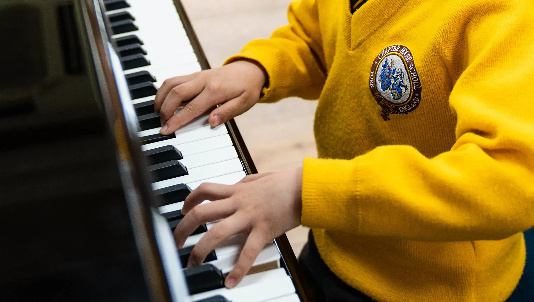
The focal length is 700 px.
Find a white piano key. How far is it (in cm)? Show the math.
Pixel: (202, 173)
Edges: (152, 187), (241, 163)
Span in the image = sqrt((241 - 152)^2 + (187 - 163)^2) = 92 px
Actual span ≈ 13.2 cm
Depth = focal length * actual span / span in the image = 700 * 13.2 / 92 = 100.4 cm
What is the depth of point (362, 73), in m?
1.042
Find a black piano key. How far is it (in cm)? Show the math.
Pixel: (203, 278)
Edges: (185, 279), (223, 277)
Span in the image = sqrt((223 - 185)^2 + (279 - 277)^2) = 38 px
Actual span ≈ 4.7 cm
Depth = focal length * actual span / span in the image = 700 * 4.7 / 38 = 86.6 cm
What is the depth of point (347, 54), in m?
1.070
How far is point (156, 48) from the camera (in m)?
1.252
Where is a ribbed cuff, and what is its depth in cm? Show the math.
Pixel: (330, 194)
Edges: (325, 159), (335, 229)
Span in the image = sqrt((335 - 325)^2 + (229 - 159)^2) = 71 px
Actual span ≈ 8.6 cm
Depth = focal length * actual span / span in the image = 700 * 8.6 / 71 = 84.8 cm
